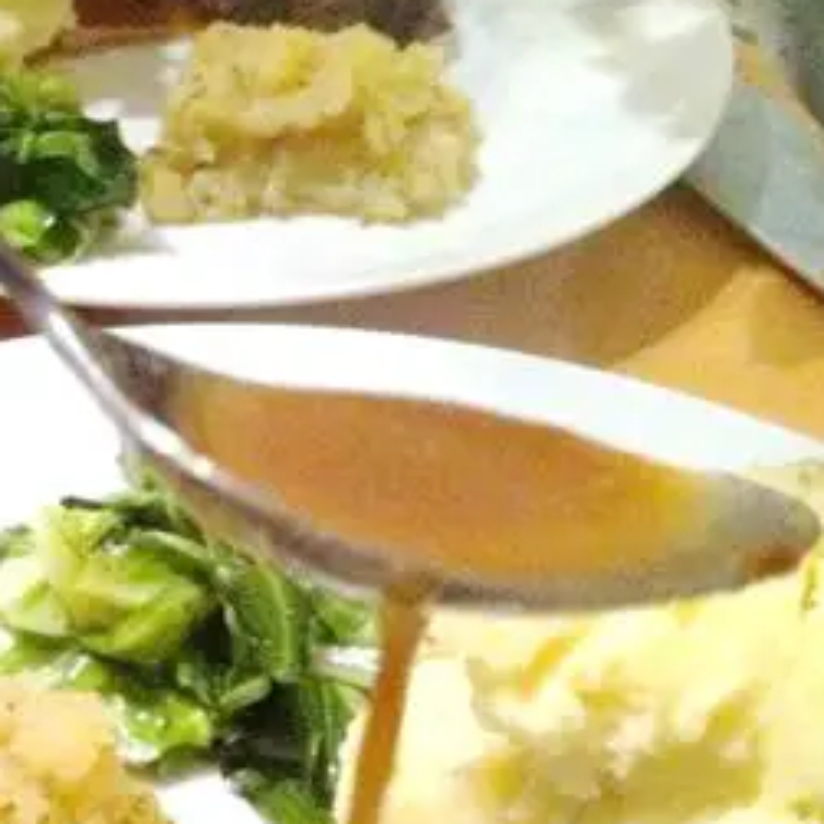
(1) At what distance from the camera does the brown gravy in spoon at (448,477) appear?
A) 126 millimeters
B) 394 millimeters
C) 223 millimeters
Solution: B
